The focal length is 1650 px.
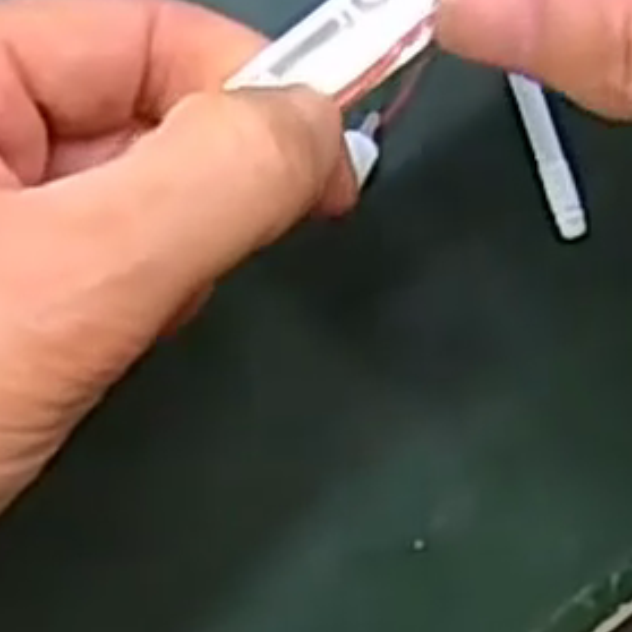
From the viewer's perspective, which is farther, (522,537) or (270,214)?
(522,537)

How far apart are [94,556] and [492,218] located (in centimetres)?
9.6

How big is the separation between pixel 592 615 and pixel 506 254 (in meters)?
0.068

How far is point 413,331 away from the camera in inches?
12.13

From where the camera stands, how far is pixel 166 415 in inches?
11.89

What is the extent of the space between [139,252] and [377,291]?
0.098m

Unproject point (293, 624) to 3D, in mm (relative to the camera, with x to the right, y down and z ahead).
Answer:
(-4, 56, 304)

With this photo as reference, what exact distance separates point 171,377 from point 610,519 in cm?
8.6

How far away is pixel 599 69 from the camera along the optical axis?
9.16 inches

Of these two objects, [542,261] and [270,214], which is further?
[542,261]

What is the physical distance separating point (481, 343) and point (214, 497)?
5.7 centimetres

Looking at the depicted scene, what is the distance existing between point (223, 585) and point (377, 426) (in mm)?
40

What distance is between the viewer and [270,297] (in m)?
0.304

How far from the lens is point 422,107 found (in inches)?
12.16

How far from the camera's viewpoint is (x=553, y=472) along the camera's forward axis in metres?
0.309

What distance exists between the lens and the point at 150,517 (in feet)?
0.990

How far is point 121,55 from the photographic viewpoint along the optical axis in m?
0.246

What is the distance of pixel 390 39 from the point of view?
0.247 metres

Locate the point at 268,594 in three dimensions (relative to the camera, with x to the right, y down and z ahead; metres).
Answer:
(-0.009, 0.051, 0.303)

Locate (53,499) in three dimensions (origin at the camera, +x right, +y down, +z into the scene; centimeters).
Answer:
(-4.8, 3.3, 30.0)
